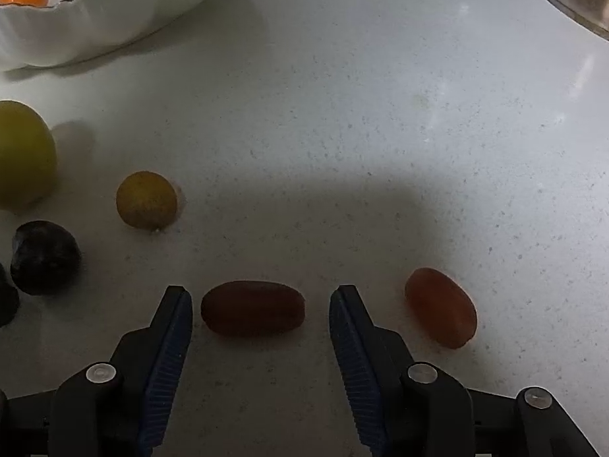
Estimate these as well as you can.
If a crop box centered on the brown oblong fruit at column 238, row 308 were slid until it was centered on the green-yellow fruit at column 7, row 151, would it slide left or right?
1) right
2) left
2)
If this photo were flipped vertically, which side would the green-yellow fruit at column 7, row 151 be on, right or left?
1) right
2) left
2)
